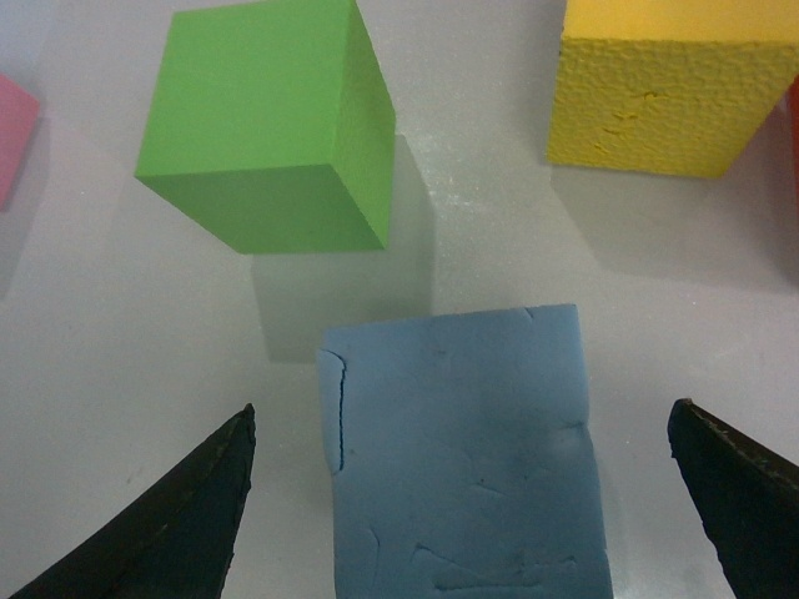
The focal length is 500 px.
Q: The gripper must shift which way to line up with the green cube @ <269, 125>, left or right?
A: left
Q: offset fingertips→the steel-blue block @ <462, 451>, gripper frame, all three axes
A: right 0.5 cm; down 1.0 cm; back 0.0 cm
Q: Does the TCP fall short of the green cube @ <269, 125> after 3 cm along its heading?
A: yes
Q: In the wrist camera's image, what's the vertical gap between the green cube @ <269, 125> and the gripper's pointing direction?
A: up 4.4 cm
